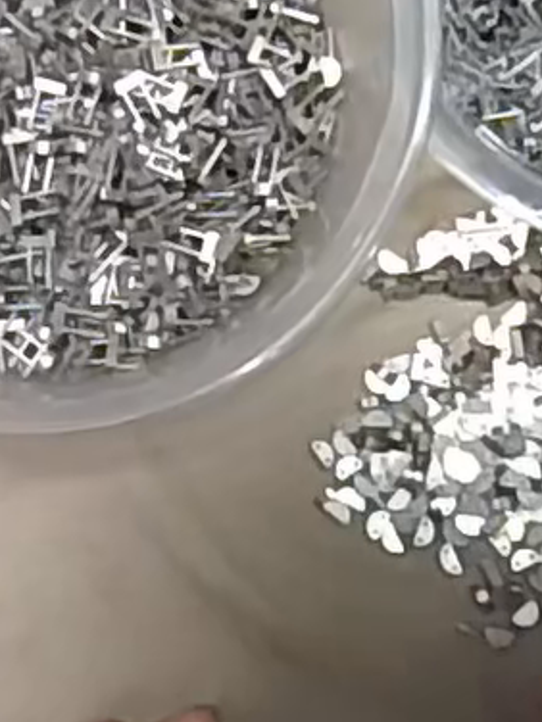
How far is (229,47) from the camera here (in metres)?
0.227

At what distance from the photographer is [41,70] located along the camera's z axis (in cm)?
21.4

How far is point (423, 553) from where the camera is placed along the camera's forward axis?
267 mm

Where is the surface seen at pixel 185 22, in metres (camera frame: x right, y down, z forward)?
(-0.016, -0.066, 0.225)

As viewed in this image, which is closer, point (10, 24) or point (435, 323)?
point (10, 24)

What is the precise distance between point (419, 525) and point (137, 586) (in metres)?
0.062

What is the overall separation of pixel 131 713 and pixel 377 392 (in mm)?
87

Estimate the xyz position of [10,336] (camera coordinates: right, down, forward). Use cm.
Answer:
(-4.8, -0.4, 21.7)

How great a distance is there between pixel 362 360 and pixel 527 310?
3.8 centimetres

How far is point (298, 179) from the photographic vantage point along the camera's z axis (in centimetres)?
22.8

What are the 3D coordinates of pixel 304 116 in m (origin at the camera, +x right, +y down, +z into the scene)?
(0.007, -0.048, 0.231)

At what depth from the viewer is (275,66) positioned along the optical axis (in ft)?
0.744

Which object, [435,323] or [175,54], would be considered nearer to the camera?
[175,54]

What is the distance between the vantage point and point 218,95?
22.3cm

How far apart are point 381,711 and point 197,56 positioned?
0.145 metres

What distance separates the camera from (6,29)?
0.711ft

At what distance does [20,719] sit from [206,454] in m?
0.069

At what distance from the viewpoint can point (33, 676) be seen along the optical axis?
26.4 centimetres

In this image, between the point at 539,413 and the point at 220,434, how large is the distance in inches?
2.71

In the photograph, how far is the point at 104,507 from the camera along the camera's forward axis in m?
0.262
